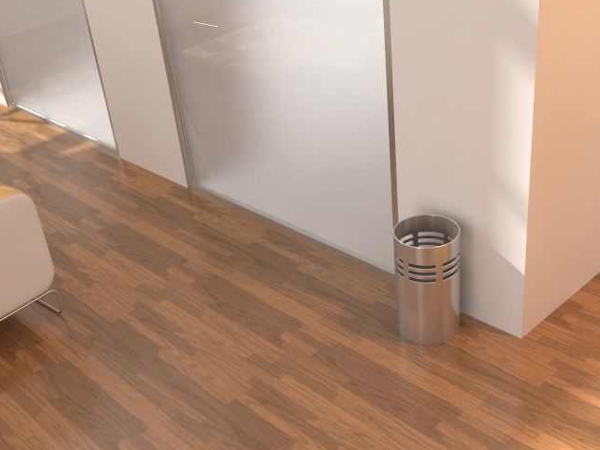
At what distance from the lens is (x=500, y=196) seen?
2.98 metres

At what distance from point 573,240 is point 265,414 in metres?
1.38

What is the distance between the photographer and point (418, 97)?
3064mm

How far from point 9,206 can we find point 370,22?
5.23 feet

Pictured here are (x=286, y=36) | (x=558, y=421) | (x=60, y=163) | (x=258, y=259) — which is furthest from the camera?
(x=60, y=163)

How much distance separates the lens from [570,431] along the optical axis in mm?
2762

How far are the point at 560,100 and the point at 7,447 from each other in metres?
2.31

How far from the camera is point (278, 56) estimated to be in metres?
3.58

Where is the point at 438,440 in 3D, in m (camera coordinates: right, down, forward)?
(0.47, 0.73, 2.78)

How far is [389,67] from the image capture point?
3.12 m

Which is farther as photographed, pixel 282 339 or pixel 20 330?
pixel 20 330

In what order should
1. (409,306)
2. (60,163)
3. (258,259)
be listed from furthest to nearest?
(60,163)
(258,259)
(409,306)

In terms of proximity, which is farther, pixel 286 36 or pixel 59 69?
pixel 59 69

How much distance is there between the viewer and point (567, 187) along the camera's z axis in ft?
10.1

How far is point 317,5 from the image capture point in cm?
328

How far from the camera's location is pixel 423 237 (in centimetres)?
325

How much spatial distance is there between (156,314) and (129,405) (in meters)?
0.57

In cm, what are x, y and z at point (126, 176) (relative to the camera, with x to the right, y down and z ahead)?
(-103, -28, 481)

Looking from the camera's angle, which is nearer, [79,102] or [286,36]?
[286,36]

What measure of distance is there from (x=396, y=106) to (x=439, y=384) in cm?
106

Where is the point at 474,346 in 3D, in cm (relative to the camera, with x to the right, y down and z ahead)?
(68, 47, 318)

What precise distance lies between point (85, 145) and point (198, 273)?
1.88m

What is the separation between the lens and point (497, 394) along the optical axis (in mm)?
2947
